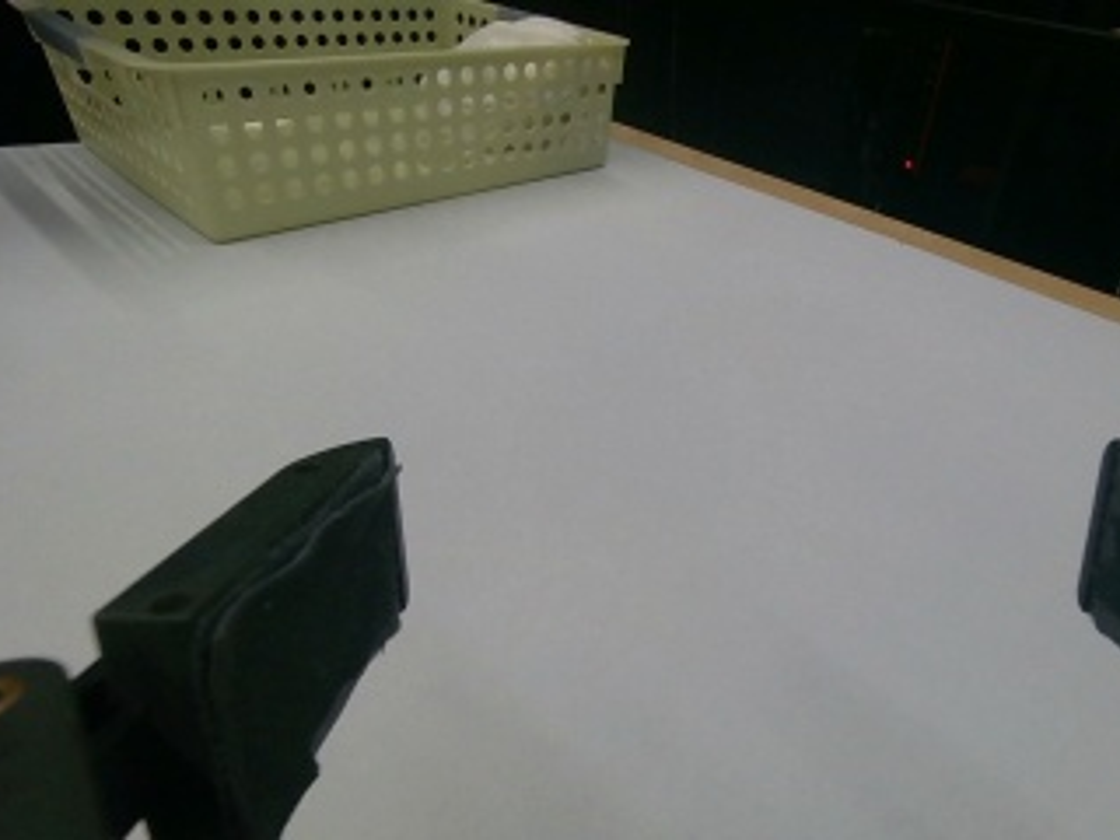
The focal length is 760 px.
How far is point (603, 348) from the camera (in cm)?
31.7
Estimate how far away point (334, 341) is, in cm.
30.3
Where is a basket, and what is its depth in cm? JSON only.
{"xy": [327, 110], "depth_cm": 37.6}
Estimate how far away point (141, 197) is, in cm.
40.9
